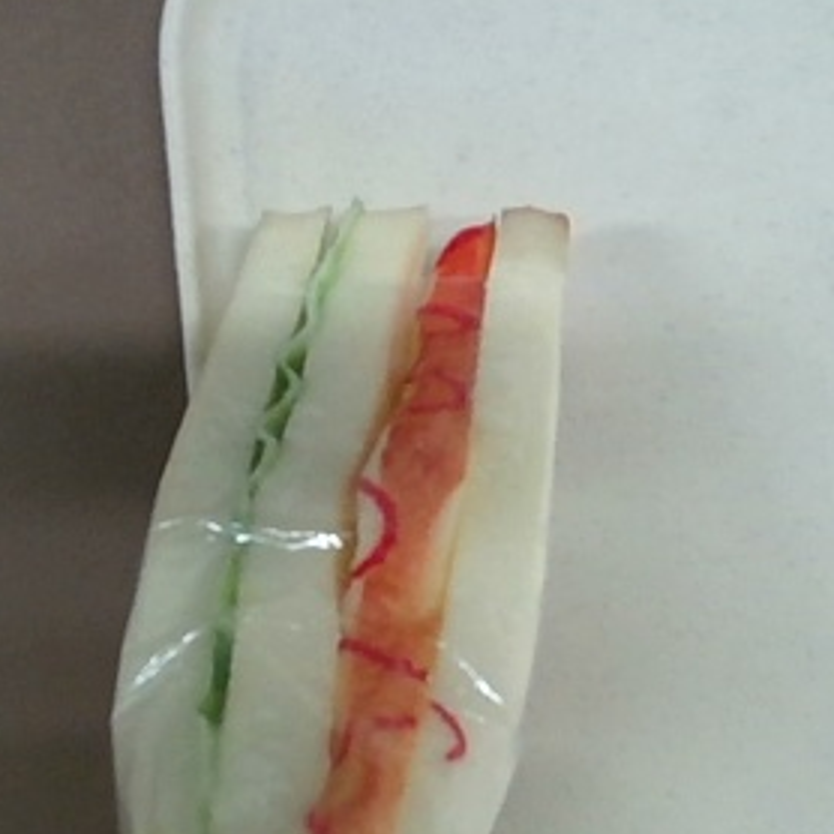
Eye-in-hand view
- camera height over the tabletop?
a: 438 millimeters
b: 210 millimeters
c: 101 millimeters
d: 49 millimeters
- b: 210 millimeters
